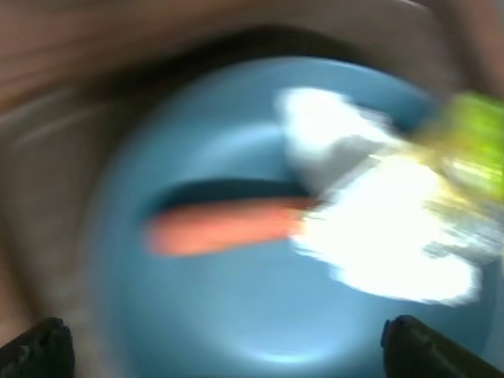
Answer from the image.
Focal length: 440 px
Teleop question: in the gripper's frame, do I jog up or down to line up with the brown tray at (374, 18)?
up

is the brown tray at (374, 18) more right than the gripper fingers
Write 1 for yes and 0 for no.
1

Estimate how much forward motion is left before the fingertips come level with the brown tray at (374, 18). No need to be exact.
~0.21 metres

